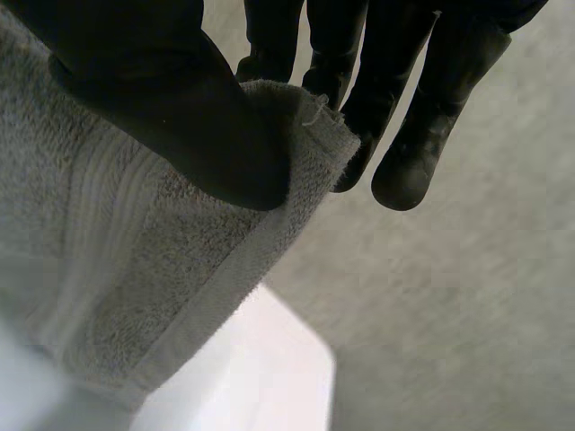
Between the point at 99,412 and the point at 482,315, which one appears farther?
the point at 482,315

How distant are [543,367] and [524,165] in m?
0.40

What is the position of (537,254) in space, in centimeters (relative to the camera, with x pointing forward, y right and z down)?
(64.8, 46.8, 7.8)

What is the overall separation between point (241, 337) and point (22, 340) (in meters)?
0.31

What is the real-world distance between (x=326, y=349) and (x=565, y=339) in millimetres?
458

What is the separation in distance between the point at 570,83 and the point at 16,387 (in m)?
0.84

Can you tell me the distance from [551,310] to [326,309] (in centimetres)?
42.6

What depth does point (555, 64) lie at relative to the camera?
1.900ft

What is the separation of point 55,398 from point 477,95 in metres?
0.72

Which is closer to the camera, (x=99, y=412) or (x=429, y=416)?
(x=99, y=412)

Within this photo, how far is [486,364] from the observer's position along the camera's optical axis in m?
0.71

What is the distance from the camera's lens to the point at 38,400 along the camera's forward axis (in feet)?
1.03

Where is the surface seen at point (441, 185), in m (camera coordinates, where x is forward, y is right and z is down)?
(0.657, 0.293, -0.051)

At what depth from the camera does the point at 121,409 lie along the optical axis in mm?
355

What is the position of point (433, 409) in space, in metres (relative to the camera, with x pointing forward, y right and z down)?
(0.758, 0.322, 0.425)

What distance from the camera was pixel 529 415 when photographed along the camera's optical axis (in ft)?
2.35

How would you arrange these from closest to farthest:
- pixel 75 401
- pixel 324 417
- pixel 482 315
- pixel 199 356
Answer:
pixel 75 401
pixel 199 356
pixel 324 417
pixel 482 315

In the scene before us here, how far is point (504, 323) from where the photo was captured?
2.255 ft

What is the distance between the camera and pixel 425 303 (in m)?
0.71

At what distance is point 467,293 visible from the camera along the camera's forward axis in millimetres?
690

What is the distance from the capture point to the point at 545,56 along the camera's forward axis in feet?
1.90

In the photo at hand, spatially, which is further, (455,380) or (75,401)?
(455,380)

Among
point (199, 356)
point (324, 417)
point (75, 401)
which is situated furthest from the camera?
point (324, 417)
